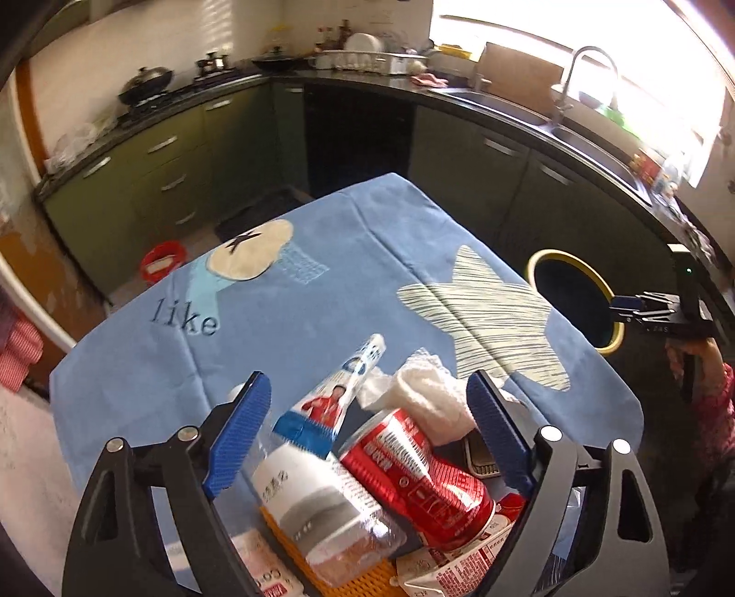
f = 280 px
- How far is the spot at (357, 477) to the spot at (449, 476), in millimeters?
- 63 mm
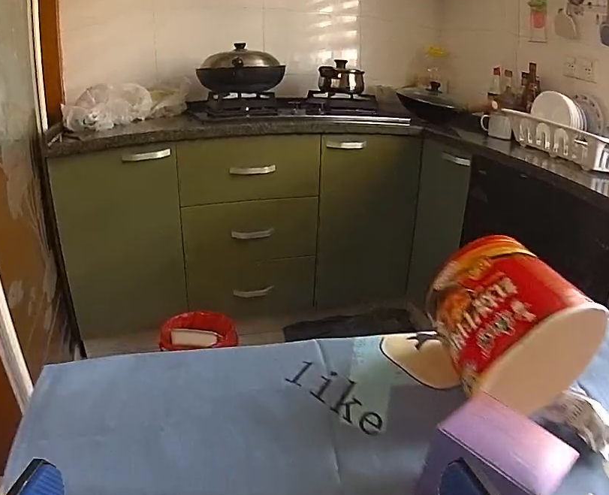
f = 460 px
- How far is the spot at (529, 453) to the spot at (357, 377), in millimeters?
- 168 mm
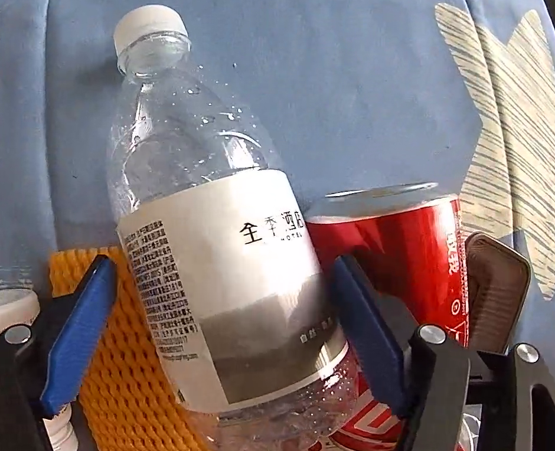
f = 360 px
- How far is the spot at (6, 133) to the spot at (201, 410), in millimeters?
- 151 mm
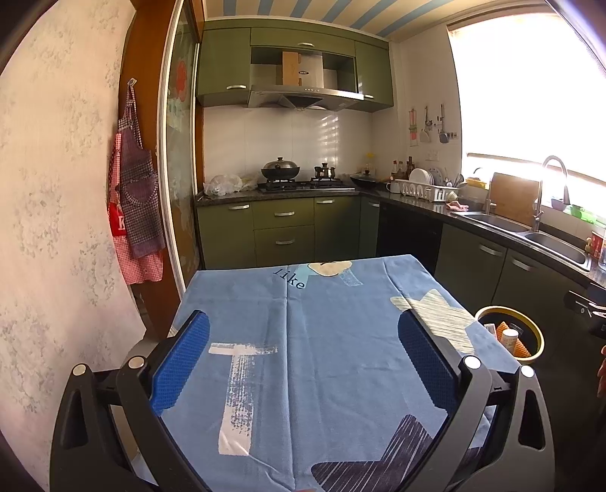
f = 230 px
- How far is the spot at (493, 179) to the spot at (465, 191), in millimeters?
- 260 mm
